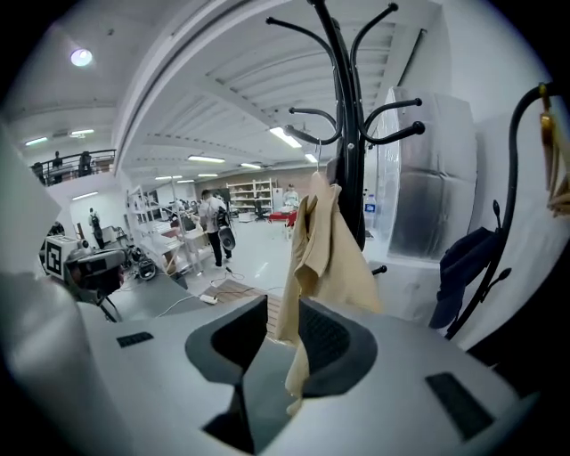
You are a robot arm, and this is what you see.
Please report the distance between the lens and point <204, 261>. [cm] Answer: 287.7 cm
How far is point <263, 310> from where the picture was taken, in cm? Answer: 9.1 cm
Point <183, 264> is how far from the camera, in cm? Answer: 247.8 cm
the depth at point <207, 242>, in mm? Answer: 2712 mm
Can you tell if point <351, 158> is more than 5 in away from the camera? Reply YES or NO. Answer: YES
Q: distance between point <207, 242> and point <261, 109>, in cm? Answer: 280.3 cm
